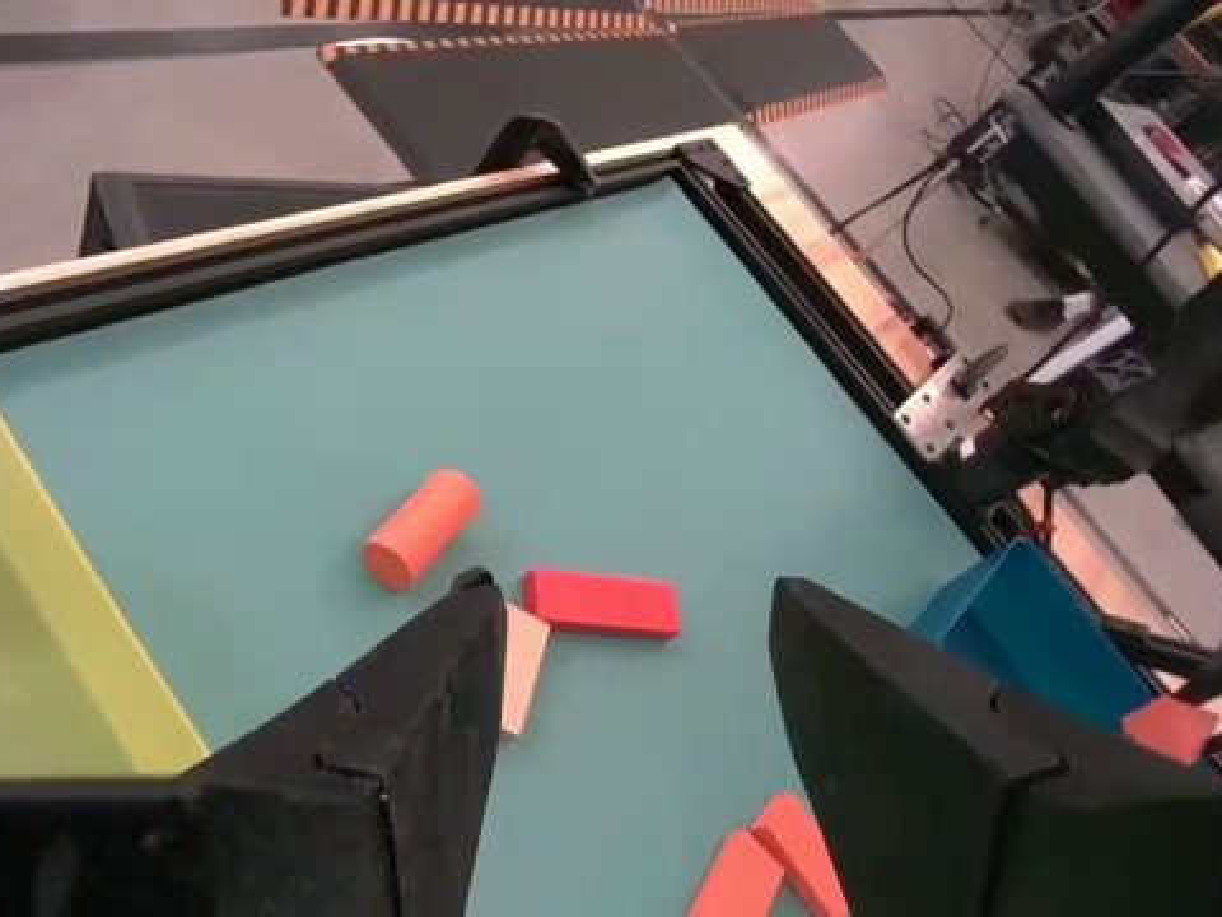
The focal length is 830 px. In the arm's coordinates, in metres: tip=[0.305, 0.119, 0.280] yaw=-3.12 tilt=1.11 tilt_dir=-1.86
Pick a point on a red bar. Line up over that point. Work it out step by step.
Red bar: pixel (599, 604)
Spot straight below the gripper: below the image
Gap right in the image ≈ 0.155 m
Gap up in the image ≈ 0.160 m
Image right, in the arm's axes = (cos(yaw), sin(yaw)) = (cos(-3.12), sin(-3.12)) = (-1.000, -0.022)
Image up, in the arm's axes = (-sin(yaw), cos(yaw)) = (0.022, -1.000)
Move = gap right × image right + gap up × image up = 0.155 × (-1.000, -0.022) + 0.160 × (0.022, -1.000) = (-0.151, -0.163) m
New position = tip + move = (0.305, 0.119) + (-0.151, -0.163) = (0.154, -0.044) m
Distance to move = √((-0.151)² + (-0.163)²) = 0.222 m
Lined up already (within 0.02 m)? 0.222 ≥ 0.02, so no
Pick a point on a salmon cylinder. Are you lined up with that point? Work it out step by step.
Salmon cylinder: pixel (423, 526)
Spot straight below the gripper: below the image
Gap right in the image ≈ 0.051 m
Gap up in the image ≈ 0.169 m
Image right, in the arm's axes = (cos(yaw), sin(yaw)) = (cos(-3.12), sin(-3.12)) = (-1.000, -0.022)
Image up, in the arm's axes = (-sin(yaw), cos(yaw)) = (0.022, -1.000)
Move = gap right × image right + gap up × image up = 0.051 × (-1.000, -0.022) + 0.169 × (0.022, -1.000) = (-0.047, -0.170) m
New position = tip + move = (0.305, 0.119) + (-0.047, -0.170) = (0.258, -0.051) m
Distance to move = √((-0.047)² + (-0.170)²) = 0.176 m
Lined up (within 0.02 m)? 0.176 ≥ 0.02, so no
